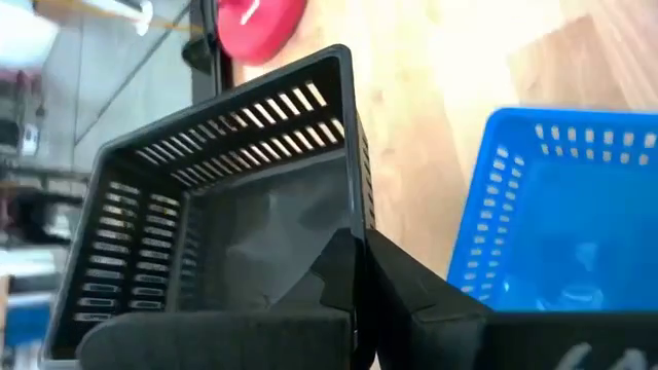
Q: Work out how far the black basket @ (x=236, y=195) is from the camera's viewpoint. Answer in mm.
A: Approx. 198 mm.
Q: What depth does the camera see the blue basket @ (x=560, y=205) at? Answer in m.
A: Approx. 0.189 m.
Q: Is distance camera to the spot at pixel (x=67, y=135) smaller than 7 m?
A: Yes.
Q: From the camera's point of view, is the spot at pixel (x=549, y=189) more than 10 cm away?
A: Yes.
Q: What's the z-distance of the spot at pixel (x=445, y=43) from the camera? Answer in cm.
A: Approx. 24.5 cm.
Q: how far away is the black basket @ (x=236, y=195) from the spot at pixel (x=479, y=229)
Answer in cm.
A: Approx. 13.8 cm.
